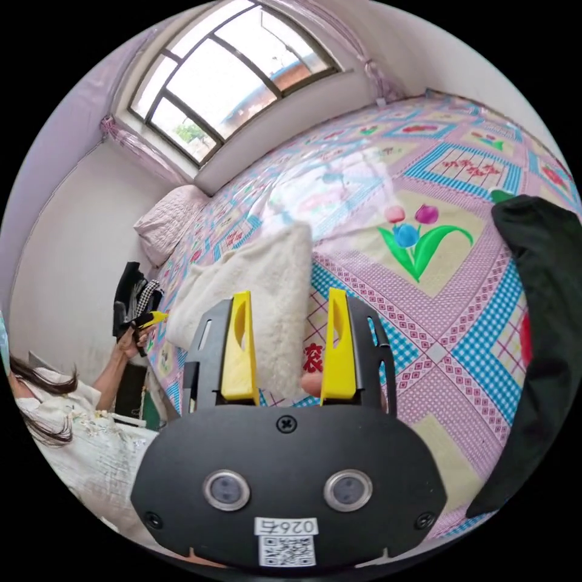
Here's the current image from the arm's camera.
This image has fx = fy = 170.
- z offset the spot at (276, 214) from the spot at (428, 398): 368 mm
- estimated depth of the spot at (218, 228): 813 mm
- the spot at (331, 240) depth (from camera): 300 mm
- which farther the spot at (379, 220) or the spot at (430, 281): The spot at (379, 220)
